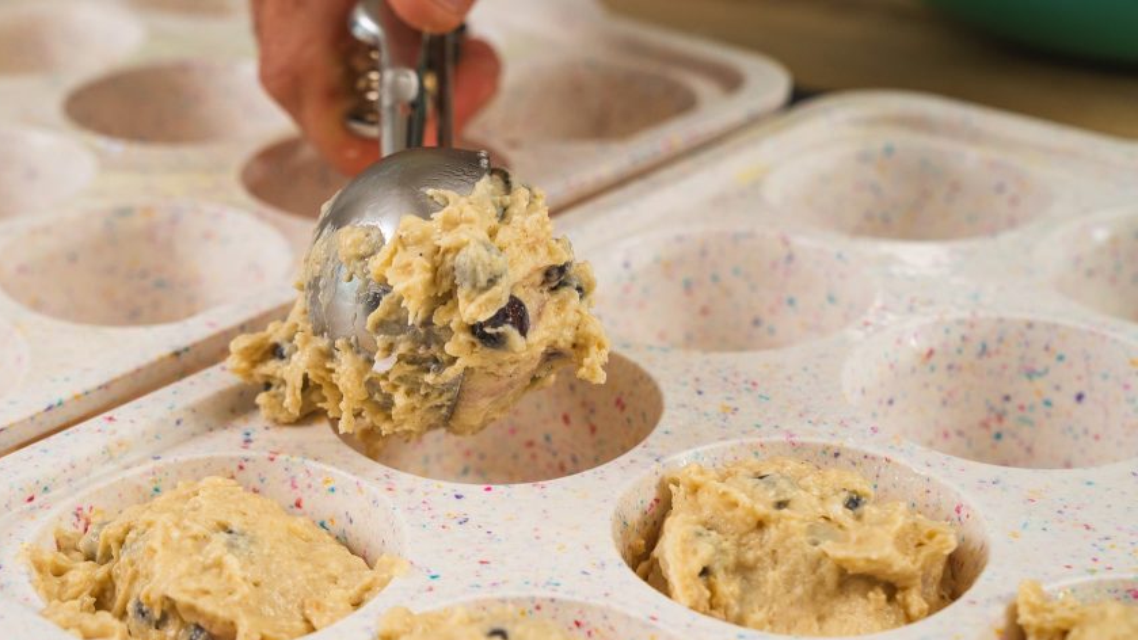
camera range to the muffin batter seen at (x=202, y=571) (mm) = 391
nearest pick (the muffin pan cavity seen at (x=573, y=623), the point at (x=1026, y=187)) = muffin pan cavity seen at (x=573, y=623)
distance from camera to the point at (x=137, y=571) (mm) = 395
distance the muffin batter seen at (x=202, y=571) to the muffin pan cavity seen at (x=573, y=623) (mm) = 69
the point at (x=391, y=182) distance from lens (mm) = 413
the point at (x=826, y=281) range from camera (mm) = 512
